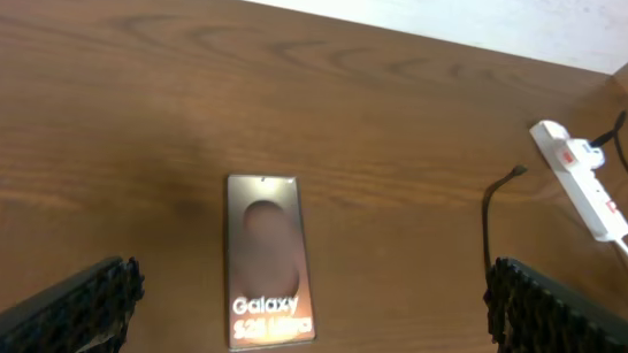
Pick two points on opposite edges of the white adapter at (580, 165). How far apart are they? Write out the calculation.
Actual size ≈ 19.6 cm
Opposite edges: (553, 121), (623, 236)
Apparent size = √((623 - 553)² + (236 - 121)²) = 135 px
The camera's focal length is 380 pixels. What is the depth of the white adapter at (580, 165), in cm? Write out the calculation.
Distance = focal length × actual size / apparent size = 380 × 19.6 / 135 = 55.2 cm
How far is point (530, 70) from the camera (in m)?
0.778
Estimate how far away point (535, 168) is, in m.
0.587
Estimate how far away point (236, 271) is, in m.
0.334
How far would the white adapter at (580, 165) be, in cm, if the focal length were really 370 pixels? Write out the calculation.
Distance = focal length × actual size / apparent size = 370 × 19.6 / 135 = 53.7 cm
